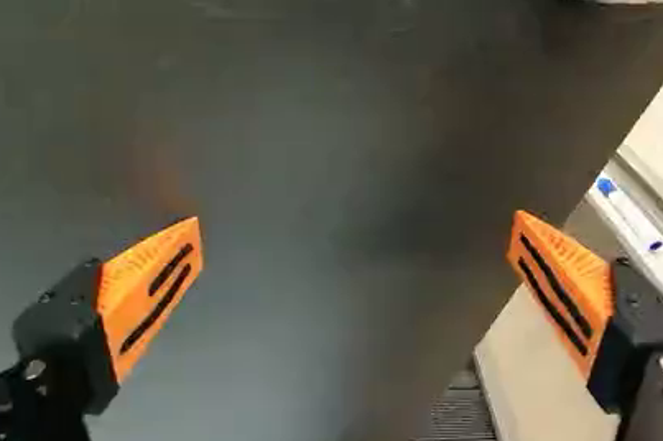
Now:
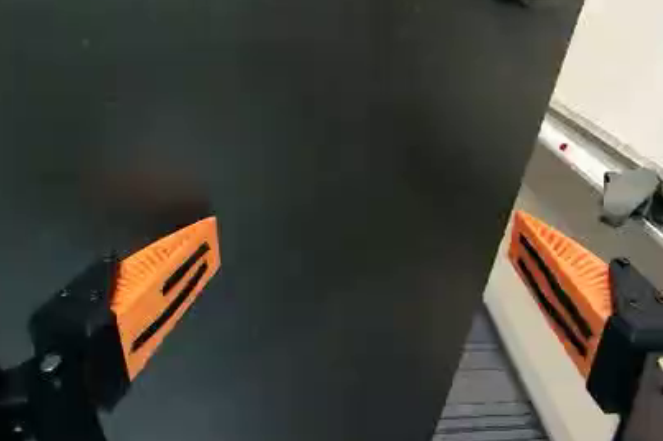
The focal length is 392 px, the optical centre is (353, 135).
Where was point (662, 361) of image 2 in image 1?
on the gripper
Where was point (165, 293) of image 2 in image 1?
on the gripper
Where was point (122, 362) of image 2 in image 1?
on the gripper
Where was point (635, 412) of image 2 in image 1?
on the gripper
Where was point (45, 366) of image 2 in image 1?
on the gripper
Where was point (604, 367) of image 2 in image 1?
on the gripper
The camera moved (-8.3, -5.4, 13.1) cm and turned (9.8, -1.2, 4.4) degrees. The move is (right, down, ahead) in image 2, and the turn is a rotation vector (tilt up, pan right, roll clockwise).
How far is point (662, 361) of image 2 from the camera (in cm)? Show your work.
In image 1: it moves with the camera, so can't triangulate
Depth ≈ 10.5 cm
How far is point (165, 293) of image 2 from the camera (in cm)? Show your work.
In image 1: it moves with the camera, so can't triangulate
Depth ≈ 14.2 cm
